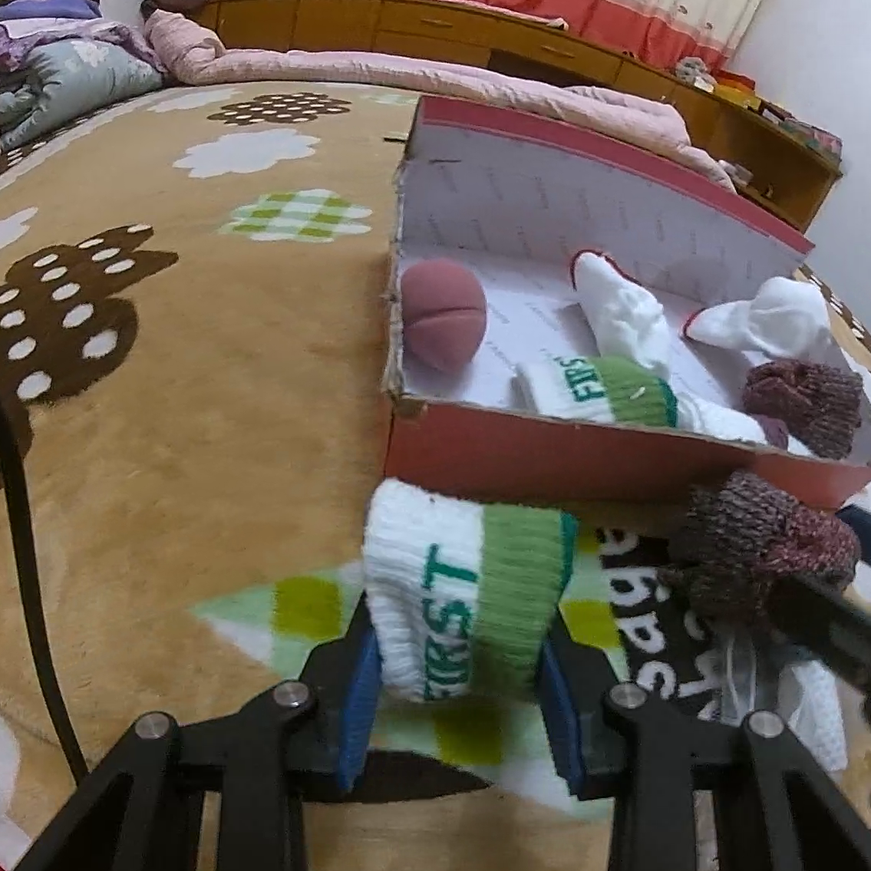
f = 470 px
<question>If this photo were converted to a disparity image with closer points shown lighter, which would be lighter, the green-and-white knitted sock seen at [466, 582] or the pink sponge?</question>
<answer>the green-and-white knitted sock</answer>
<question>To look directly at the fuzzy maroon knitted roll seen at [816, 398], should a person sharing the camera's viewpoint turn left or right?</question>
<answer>right</answer>
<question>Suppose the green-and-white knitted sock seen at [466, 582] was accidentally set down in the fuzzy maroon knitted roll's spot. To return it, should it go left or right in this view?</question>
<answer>left</answer>
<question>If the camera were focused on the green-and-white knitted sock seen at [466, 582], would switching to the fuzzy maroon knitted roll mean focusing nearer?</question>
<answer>no</answer>
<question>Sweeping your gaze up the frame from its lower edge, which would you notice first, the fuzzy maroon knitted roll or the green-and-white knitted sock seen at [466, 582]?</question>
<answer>the green-and-white knitted sock</answer>
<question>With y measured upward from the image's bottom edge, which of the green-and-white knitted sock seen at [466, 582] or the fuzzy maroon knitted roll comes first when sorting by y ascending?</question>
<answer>the green-and-white knitted sock</answer>
